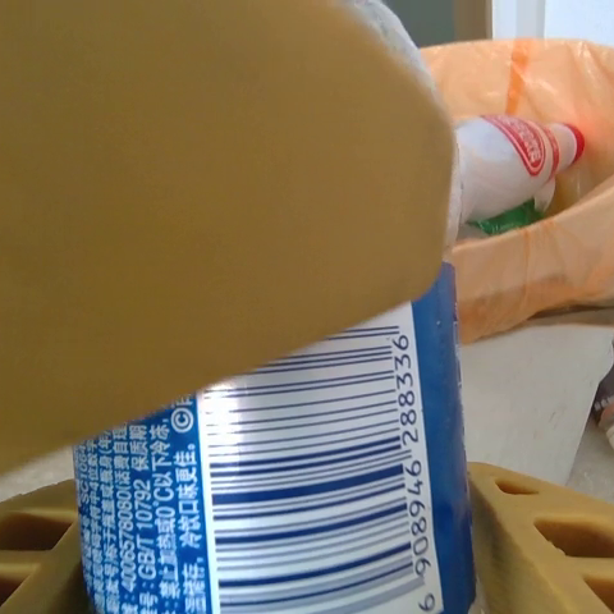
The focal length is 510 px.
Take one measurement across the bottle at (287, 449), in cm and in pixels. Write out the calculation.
Real span ~ 4.5 cm
Opposite edges: (75, 464), (463, 438)
Span in the image = sqrt((463 - 75)**2 + (464 - 438)**2) = 389 px
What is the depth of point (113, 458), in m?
0.051
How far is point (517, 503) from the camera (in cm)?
7.3
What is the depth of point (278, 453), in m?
0.050
